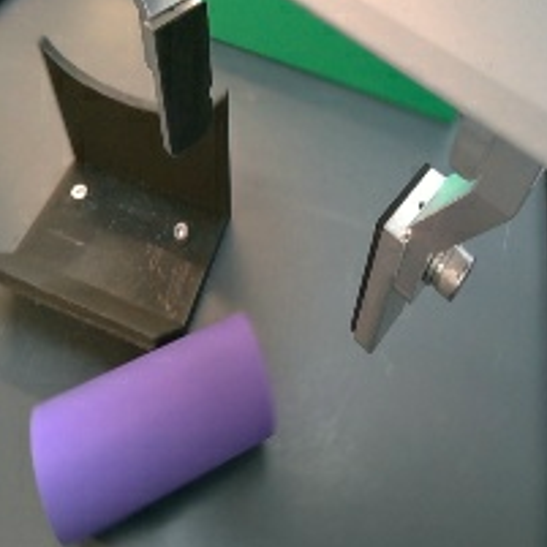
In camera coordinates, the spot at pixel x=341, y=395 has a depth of 237 mm.
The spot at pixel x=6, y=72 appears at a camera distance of 354 mm.
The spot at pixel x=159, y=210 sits 282 mm from the camera.
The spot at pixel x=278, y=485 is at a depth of 212 mm.
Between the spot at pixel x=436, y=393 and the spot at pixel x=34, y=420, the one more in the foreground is the spot at pixel x=34, y=420.
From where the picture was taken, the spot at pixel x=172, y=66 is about 159 mm away.
